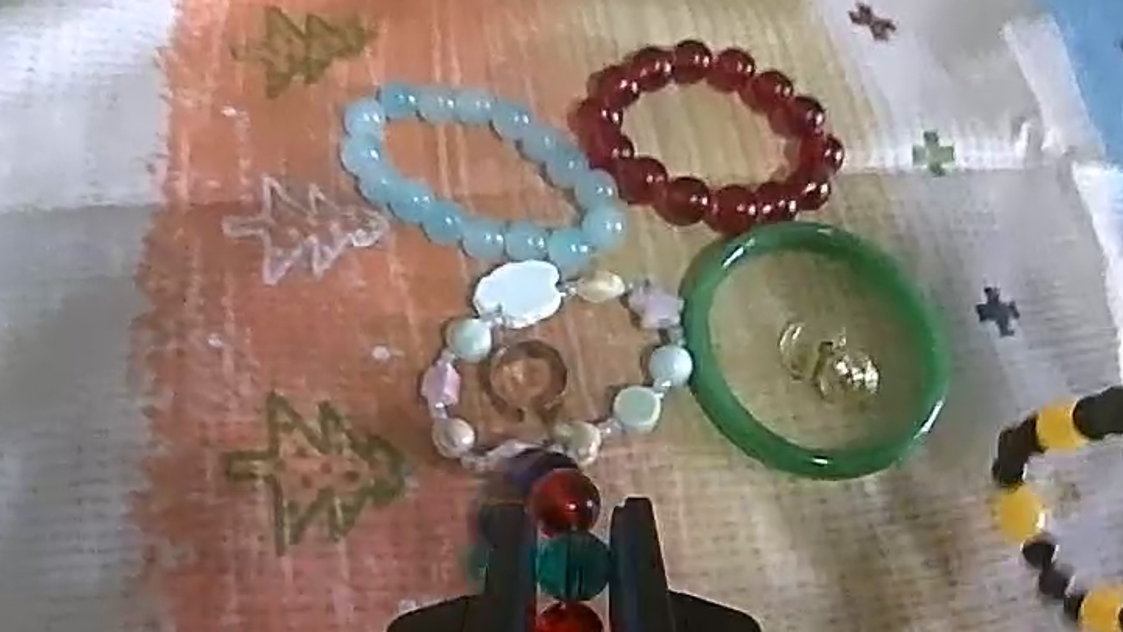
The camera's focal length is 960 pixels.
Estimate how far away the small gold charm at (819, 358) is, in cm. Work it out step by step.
Actual size ~ 2.9 cm
Edge pixels: (781, 334), (873, 393)
Size in pixels = sqrt((873 - 781)**2 + (393 - 334)**2) = 109 px
Depth = focal length * actual size / size in pixels = 960 * 2.9 / 109 = 25.5 cm
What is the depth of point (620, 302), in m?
0.242
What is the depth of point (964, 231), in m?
0.272
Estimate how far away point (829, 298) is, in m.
0.254
